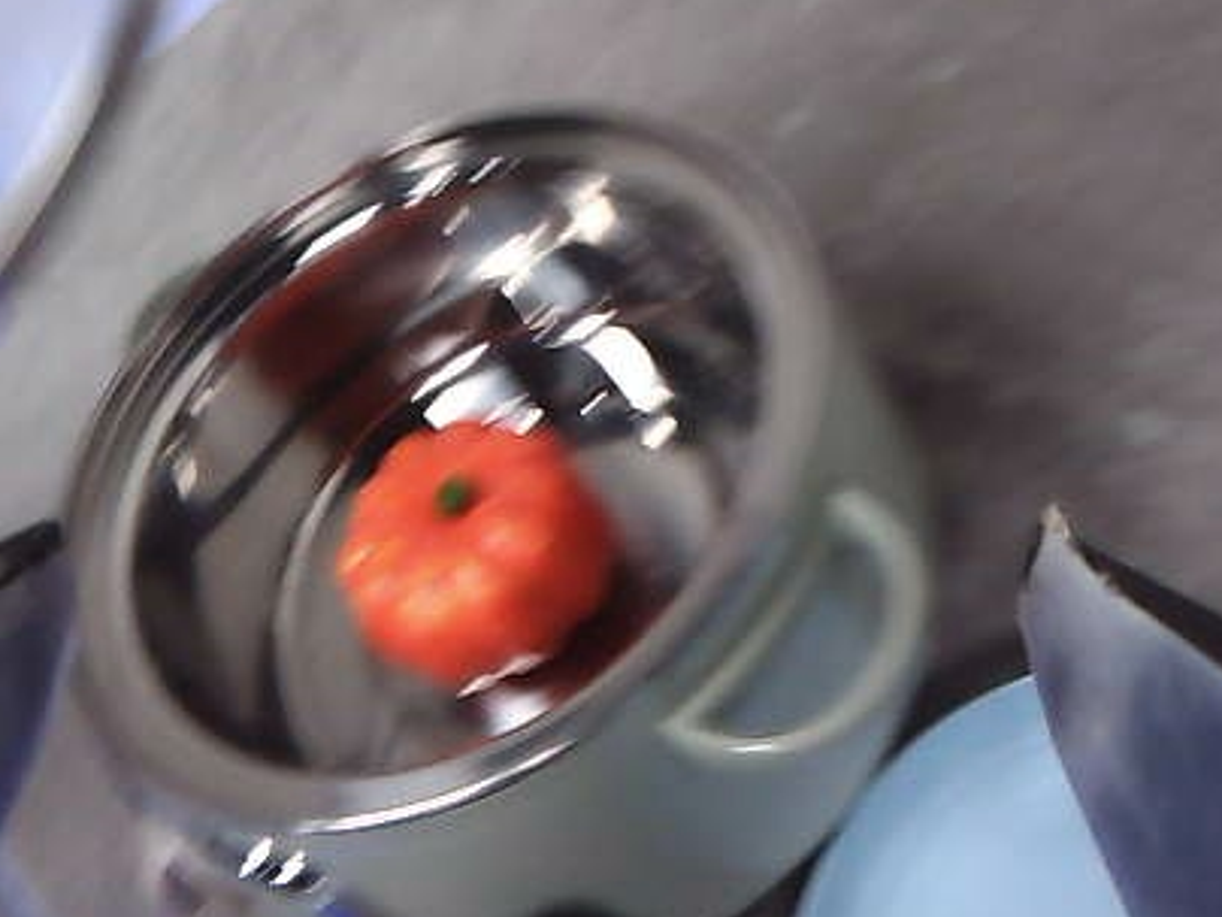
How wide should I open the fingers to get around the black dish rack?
I don't see the black dish rack anywhere in the frame.

Find an orange pumpkin and give the pixel.
<470, 552>

